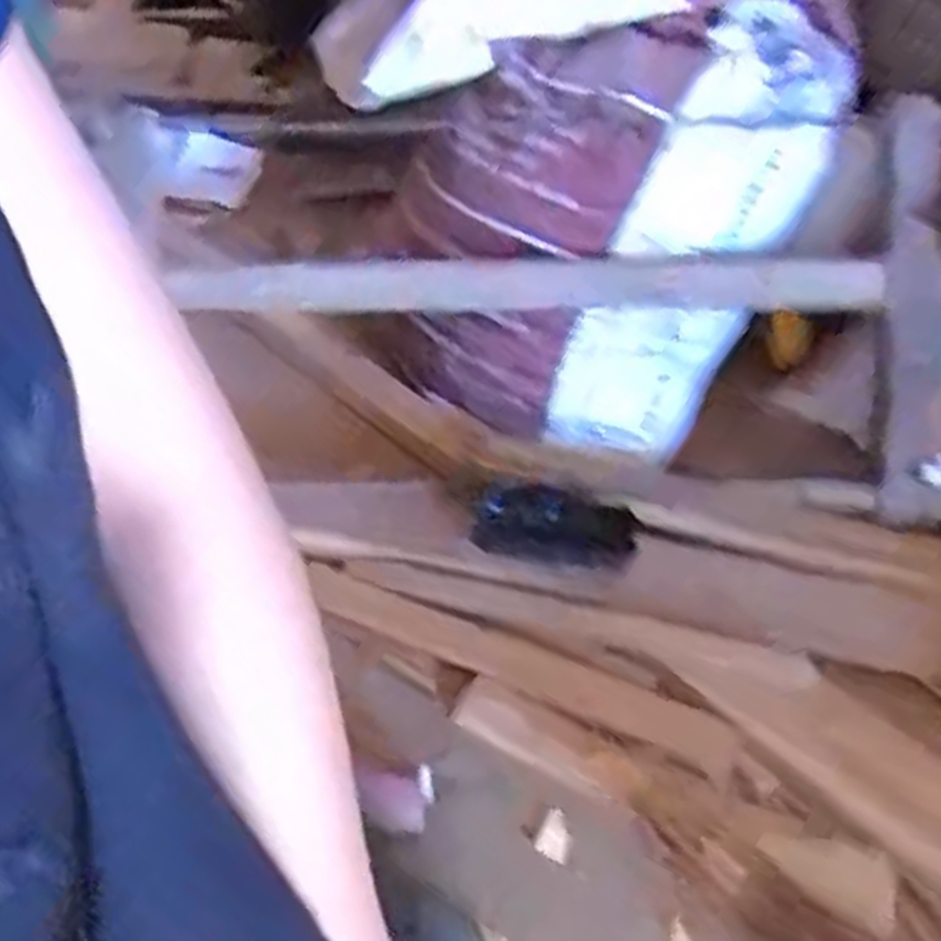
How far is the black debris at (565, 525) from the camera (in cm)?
73.0
